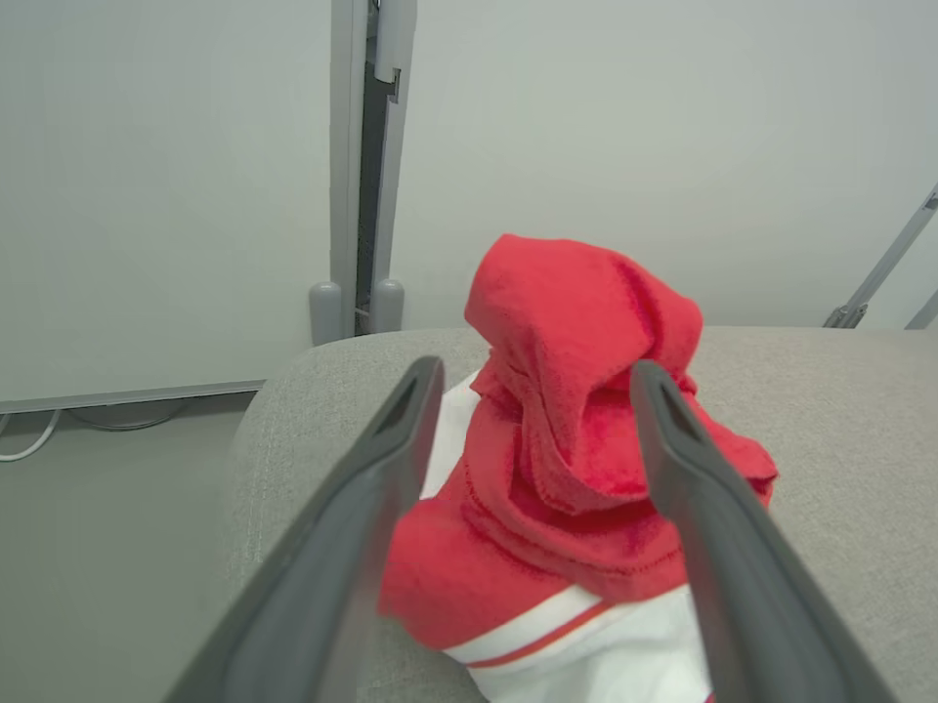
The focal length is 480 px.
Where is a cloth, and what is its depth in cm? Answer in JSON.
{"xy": [537, 528], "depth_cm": 15.3}
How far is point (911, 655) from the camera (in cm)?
25.4
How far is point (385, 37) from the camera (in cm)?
46.0
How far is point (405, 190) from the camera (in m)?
0.571
